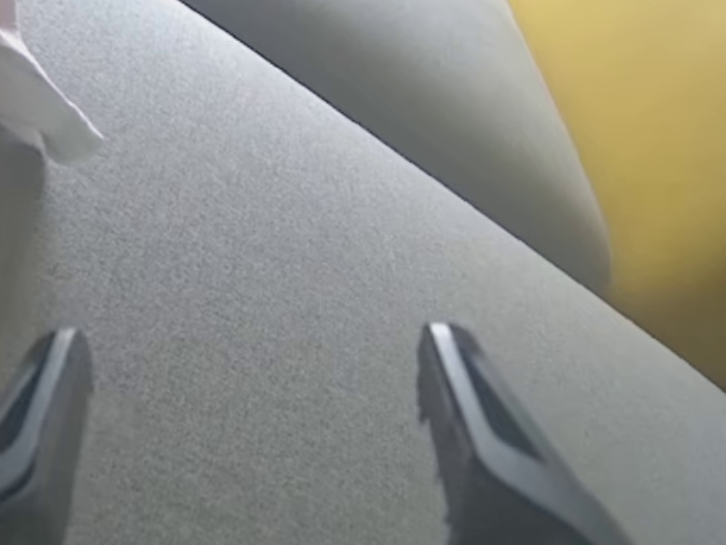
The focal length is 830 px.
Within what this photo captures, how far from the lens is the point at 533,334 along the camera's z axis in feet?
1.463

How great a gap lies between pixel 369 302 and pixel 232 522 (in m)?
0.136

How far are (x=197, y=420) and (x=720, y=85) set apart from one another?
2.581ft

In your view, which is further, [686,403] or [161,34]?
[686,403]

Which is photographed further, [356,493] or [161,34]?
[161,34]

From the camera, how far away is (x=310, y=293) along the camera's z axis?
0.326 meters

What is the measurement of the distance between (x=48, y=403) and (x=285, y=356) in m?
0.204

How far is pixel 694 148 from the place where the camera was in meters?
0.856

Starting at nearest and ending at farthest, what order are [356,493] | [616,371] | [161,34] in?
[356,493], [161,34], [616,371]

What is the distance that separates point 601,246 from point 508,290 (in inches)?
15.18

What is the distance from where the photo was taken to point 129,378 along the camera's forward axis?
0.239 metres

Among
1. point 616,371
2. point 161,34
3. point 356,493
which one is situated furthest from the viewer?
point 616,371

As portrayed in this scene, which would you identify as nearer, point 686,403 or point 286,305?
point 286,305

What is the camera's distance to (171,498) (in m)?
0.225

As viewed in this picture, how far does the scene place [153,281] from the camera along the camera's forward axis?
0.877 ft

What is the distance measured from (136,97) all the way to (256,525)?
181 mm

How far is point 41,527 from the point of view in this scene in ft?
0.264

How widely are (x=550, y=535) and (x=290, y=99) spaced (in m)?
0.379

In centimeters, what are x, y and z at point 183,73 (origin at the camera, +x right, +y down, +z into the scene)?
(-8.3, -9.2, 37.2)

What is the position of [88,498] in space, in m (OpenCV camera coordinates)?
(-0.070, 0.058, 0.208)

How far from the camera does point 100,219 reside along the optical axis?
0.269 m

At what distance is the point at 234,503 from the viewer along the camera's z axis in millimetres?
239

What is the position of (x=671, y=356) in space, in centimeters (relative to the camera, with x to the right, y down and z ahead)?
(20.3, 5.5, 59.3)
